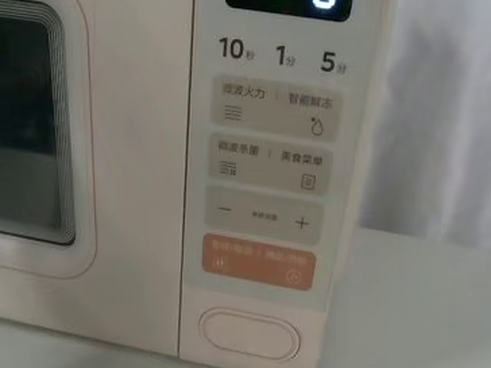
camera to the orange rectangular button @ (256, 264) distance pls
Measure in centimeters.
27.6 cm
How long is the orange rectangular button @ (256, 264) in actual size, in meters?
0.058 m
